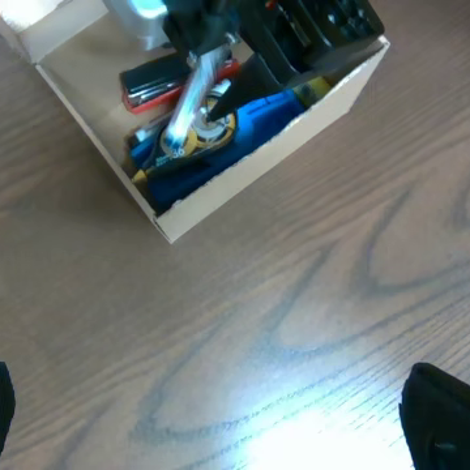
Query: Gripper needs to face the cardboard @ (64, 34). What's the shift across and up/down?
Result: 129 millimetres to the left; 68 millimetres up
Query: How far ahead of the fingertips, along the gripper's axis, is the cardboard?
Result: 364 millimetres
